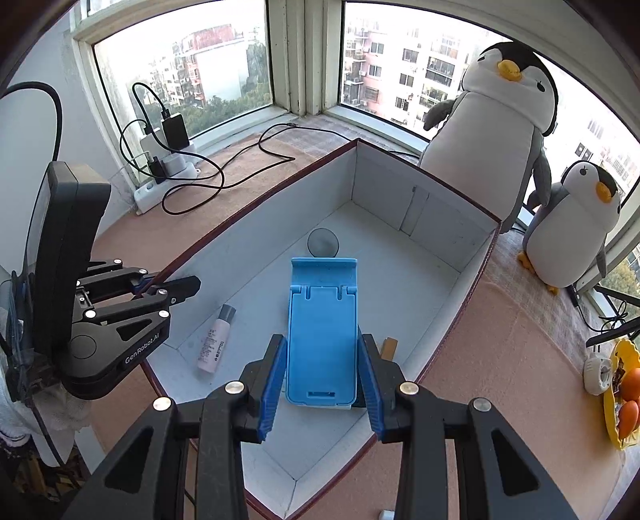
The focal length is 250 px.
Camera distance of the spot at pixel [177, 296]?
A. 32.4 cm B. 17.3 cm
B

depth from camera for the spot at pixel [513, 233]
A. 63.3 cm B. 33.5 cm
B

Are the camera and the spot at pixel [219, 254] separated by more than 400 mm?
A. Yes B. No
B

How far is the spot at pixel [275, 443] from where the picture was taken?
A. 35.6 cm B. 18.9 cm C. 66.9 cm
B

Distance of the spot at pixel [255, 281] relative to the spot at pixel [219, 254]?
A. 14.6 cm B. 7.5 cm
B

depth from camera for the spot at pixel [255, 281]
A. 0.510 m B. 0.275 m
B

